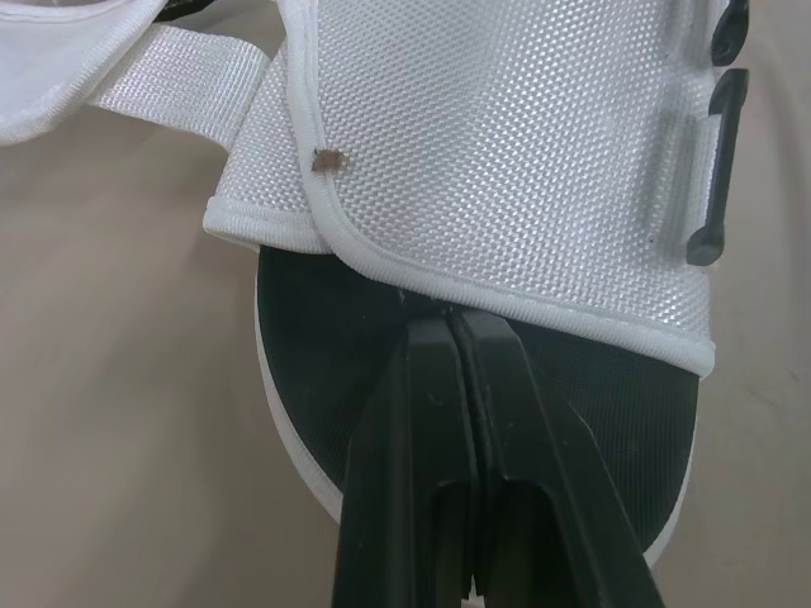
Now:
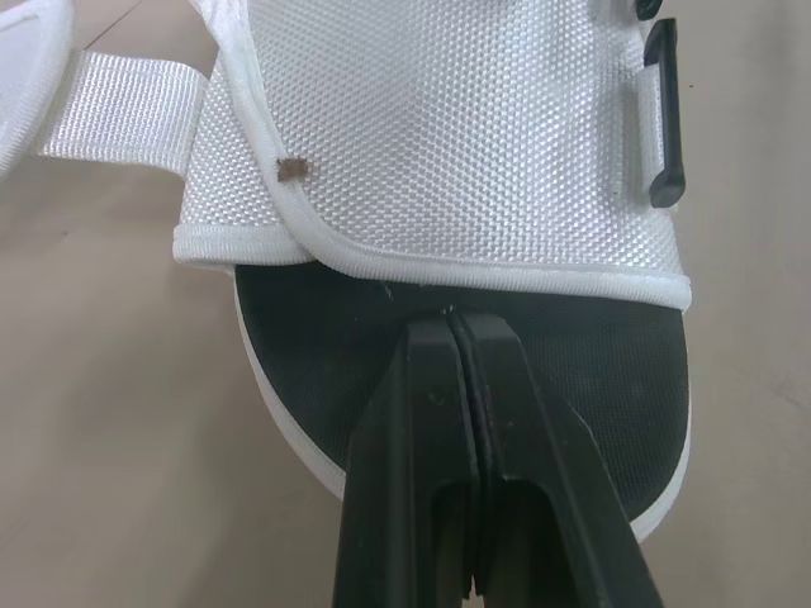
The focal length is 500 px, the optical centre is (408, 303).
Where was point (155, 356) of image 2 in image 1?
[122, 355]
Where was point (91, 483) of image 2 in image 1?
[54, 487]
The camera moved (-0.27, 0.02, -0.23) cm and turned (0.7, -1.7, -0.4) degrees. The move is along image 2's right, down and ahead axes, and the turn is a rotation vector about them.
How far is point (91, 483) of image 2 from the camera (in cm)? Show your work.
Match in image 1: (54, 487)
Lens distortion: small
Without the rotation = (54, 487) rotated by (-0.7, 1.7, 0.4) degrees = (73, 488)
Parallax in x = 73 − 91 = -18 px
Pixels from centre = 73 − 408 = -335 px
Depth = (focal length × move right − pixels from centre × move ahead) ÷ parallax = (500 × (-0.27) − (-335) × (-0.23)) ÷ (-18) = (-135 − 77.05) ÷ (-18) = -212.05 ÷ (-18) = 11.8 cm
